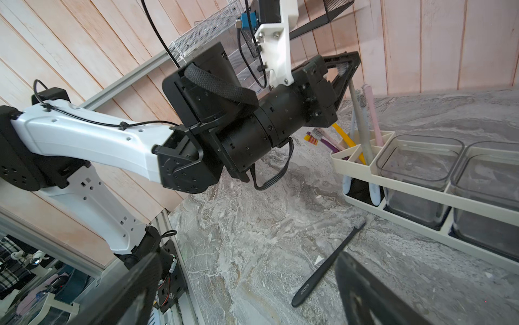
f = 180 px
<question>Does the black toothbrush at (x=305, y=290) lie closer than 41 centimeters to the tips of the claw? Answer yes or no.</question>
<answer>yes</answer>
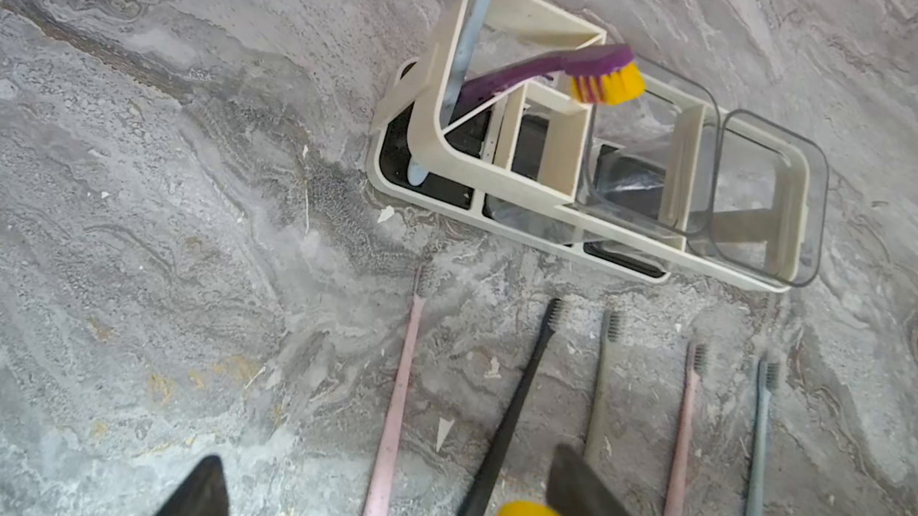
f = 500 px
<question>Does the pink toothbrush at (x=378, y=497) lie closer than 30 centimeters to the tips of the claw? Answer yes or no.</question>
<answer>yes</answer>
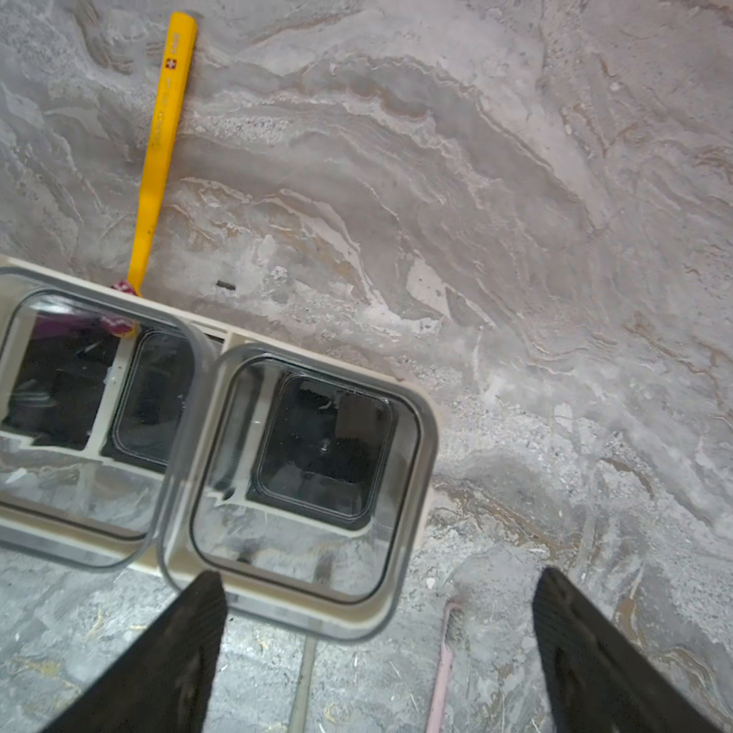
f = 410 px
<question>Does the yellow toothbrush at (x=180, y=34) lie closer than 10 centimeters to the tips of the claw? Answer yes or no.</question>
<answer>no</answer>
